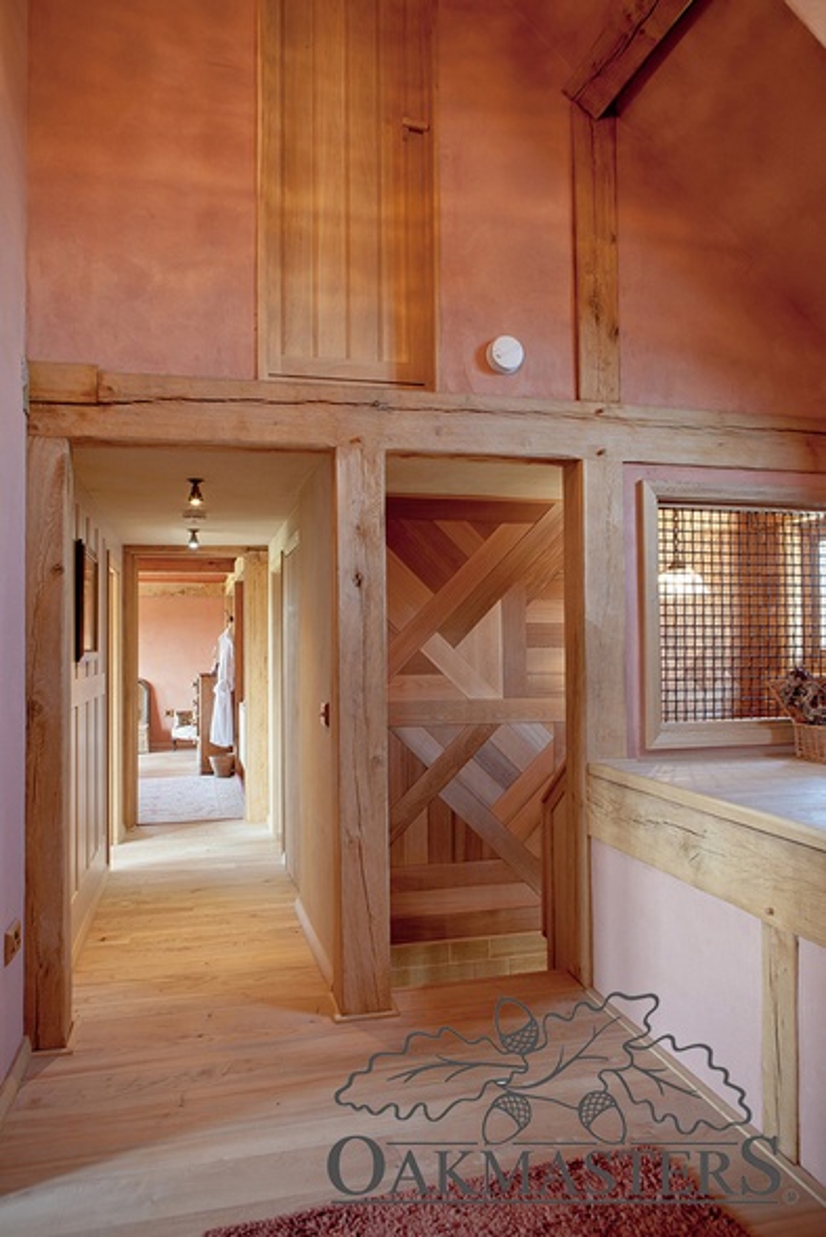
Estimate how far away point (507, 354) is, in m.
3.01
